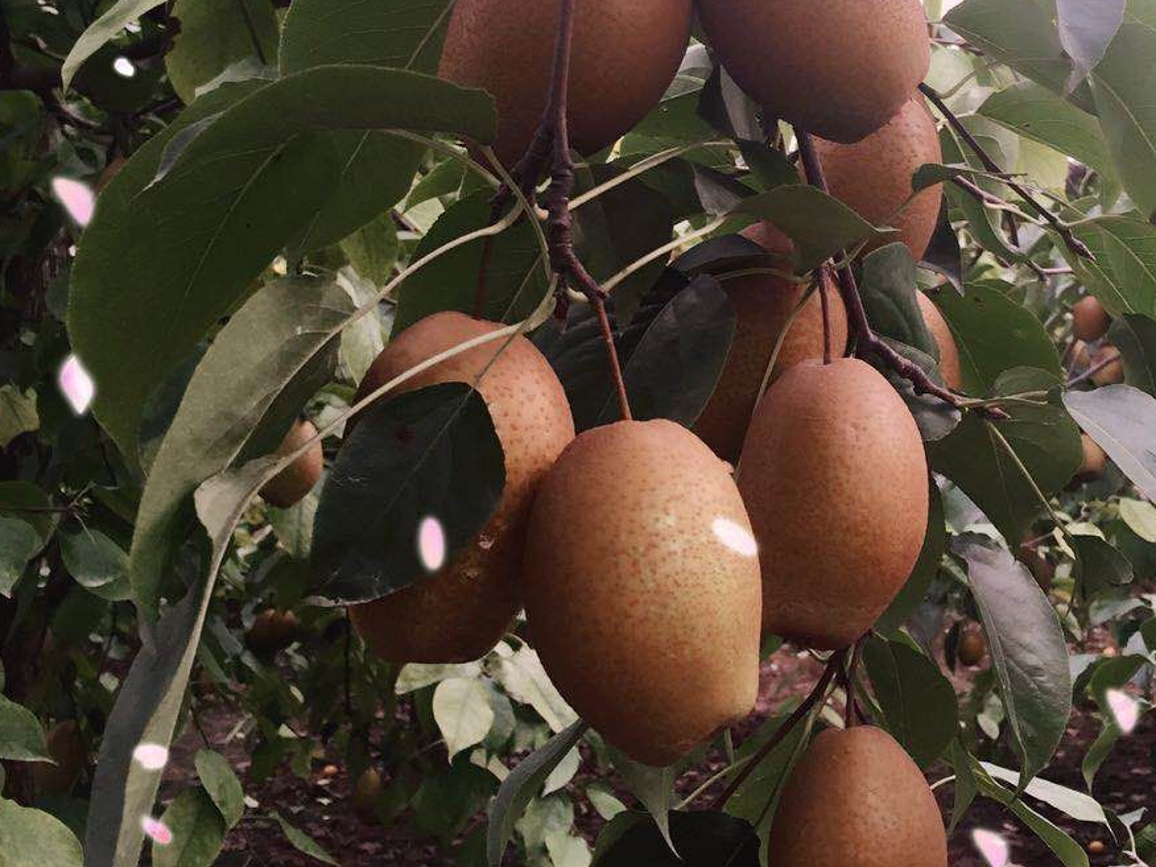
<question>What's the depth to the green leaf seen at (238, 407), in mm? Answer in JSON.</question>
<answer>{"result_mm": 485}</answer>
